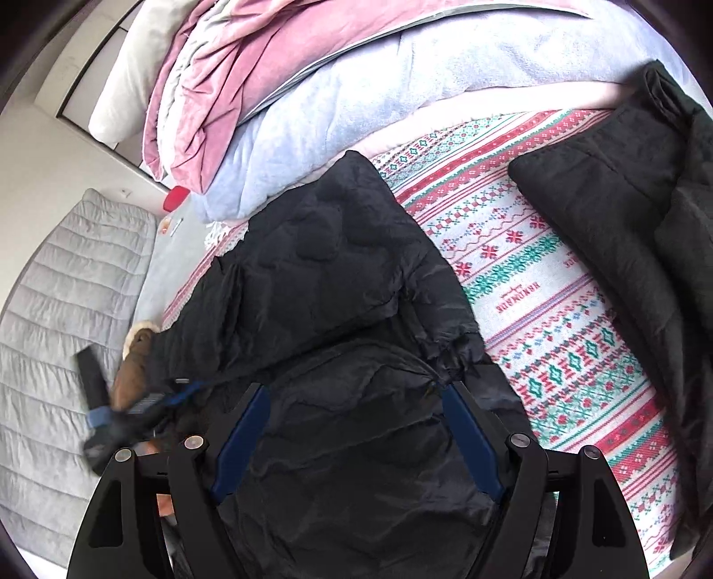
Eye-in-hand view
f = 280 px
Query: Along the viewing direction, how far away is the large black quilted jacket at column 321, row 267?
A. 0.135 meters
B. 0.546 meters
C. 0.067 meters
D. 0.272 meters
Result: D.
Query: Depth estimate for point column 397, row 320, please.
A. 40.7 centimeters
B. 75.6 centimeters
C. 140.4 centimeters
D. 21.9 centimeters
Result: D.
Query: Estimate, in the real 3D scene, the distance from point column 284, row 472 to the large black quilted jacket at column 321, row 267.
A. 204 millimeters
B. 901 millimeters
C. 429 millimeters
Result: A.
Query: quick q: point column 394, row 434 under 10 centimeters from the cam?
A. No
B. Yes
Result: A.
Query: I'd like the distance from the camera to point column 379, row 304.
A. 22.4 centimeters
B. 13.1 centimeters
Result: A.
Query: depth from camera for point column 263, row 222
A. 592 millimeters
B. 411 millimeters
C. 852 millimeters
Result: B.
